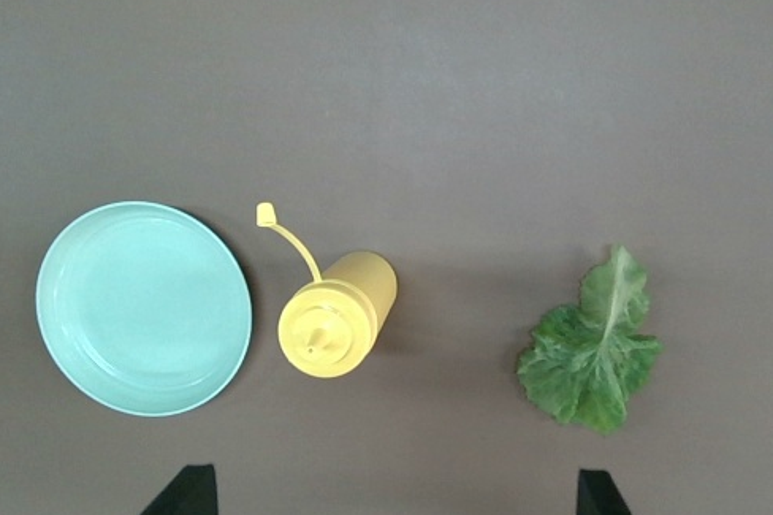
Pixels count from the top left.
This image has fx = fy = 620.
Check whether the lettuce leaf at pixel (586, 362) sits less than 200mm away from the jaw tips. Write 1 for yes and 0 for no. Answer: 0
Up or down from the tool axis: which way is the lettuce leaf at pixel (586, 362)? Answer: down
